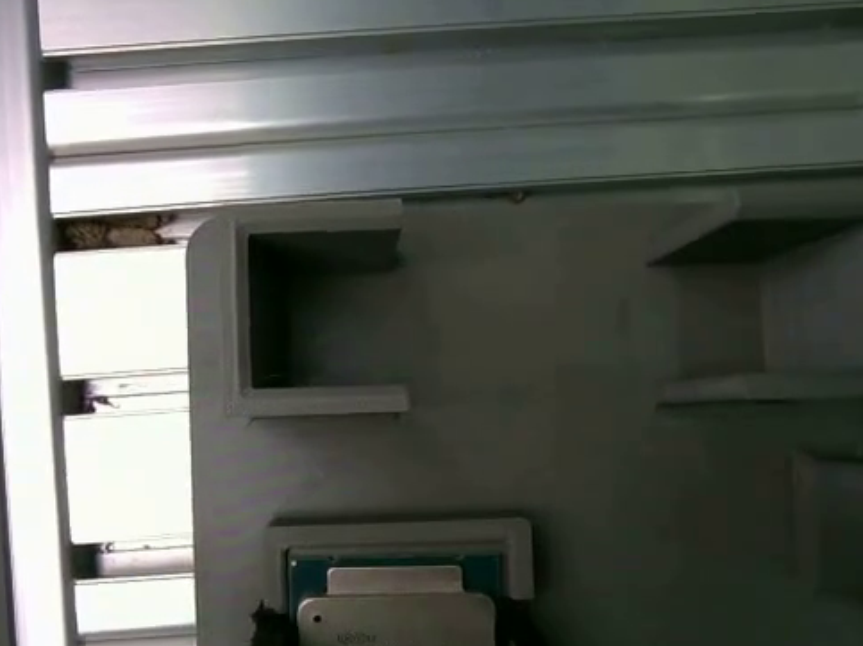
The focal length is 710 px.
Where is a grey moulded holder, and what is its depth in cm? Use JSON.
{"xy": [277, 257], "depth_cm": 14.7}
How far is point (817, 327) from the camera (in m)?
0.15
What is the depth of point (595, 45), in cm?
17.4
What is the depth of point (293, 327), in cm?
16.7
